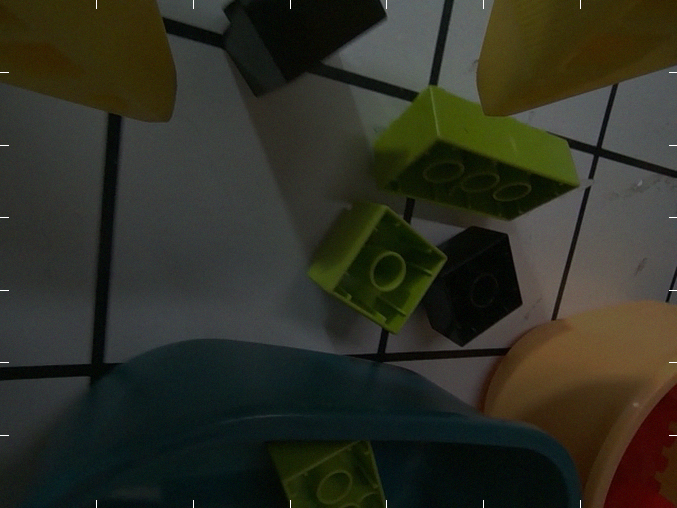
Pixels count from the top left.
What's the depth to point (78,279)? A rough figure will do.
around 12 centimeters

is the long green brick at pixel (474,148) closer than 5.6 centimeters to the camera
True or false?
false

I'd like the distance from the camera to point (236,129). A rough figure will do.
around 13 centimeters

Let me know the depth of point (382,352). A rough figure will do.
around 17 centimeters

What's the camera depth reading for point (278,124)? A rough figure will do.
around 13 centimeters

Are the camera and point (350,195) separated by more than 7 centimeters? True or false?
true

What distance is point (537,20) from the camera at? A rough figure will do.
around 7 centimeters

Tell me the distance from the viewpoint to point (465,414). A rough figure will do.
around 11 centimeters

